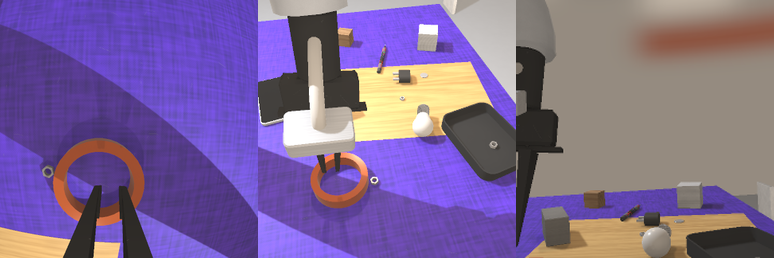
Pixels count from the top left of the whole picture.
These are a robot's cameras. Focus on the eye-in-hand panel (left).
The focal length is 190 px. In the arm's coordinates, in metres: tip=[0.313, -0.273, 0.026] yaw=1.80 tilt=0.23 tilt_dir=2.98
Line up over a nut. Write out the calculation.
Nut: at (46, 173)
Spot straight below the gripper: (106, 169)
Offset right in the picture ≈ -0.071 m
Offset up in the picture ≈ -0.005 m
Picture right, in the arm's axes = (cos(yaw), sin(yaw)) = (cos(1.80), sin(1.80)) = (-0.227, 0.974)
Picture up, in the arm's axes = (-sin(yaw), cos(yaw)) = (-0.974, -0.227)
Move = offset right · picture right + offset up · picture up = -0.071 · (-0.227, 0.974) + (-0.005) · (-0.974, -0.227) = (0.021, -0.068) m
New position = tip + move = (0.313, -0.273) + (0.021, -0.068) = (0.334, -0.341) m
Distance to move = √(0.021² + (-0.068)²) = 0.071 m
Lined up before the move (within 0.02 m)? 0.071 ≥ 0.02, so no
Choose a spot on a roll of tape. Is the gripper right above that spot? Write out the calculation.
Roll of tape: at (92, 146)
Spot straight below the gripper: (106, 169)
Offset right in the picture ≈ -0.016 m
Offset up in the picture ≈ 0.032 m
Picture right, in the arm's axes = (cos(yaw), sin(yaw)) = (cos(1.80), sin(1.80)) = (-0.227, 0.974)
Picture up, in the arm's axes = (-sin(yaw), cos(yaw)) = (-0.974, -0.227)
Move = offset right · picture right + offset up · picture up = -0.016 · (-0.227, 0.974) + 0.032 · (-0.974, -0.227) = (-0.028, -0.023) m
New position = tip + move = (0.313, -0.273) + (-0.028, -0.023) = (0.285, -0.296) m
Distance to move = √((-0.028)² + (-0.023)²) = 0.036 m
Lined up (within 0.02 m)? 0.036 ≥ 0.02, so no
